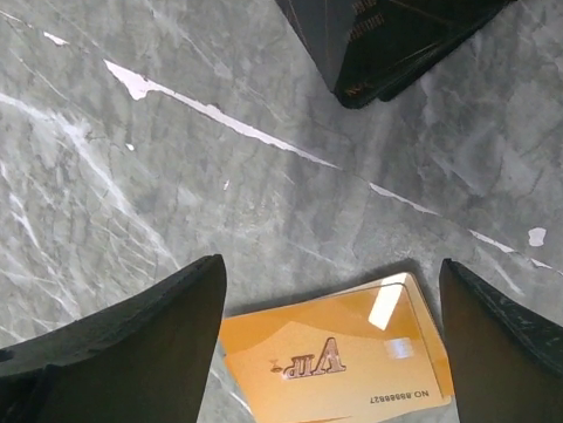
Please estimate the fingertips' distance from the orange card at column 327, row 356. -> 6.9 centimeters.
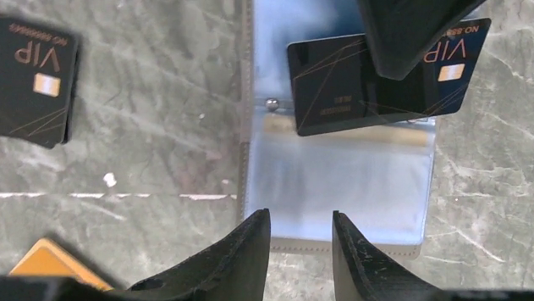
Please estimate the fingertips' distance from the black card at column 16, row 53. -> 15.7 centimeters.
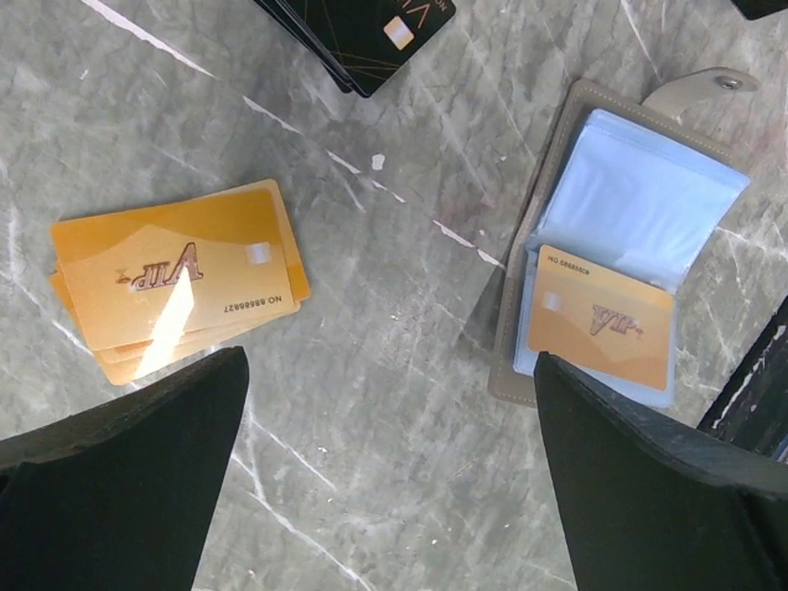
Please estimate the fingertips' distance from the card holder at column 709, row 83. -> 23.9 centimeters.
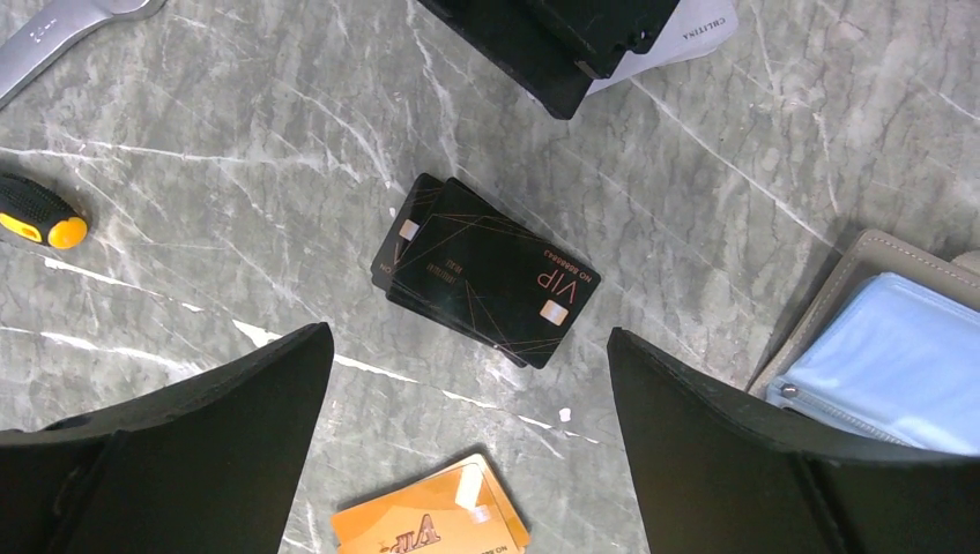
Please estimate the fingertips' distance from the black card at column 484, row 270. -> 8.9 centimeters.
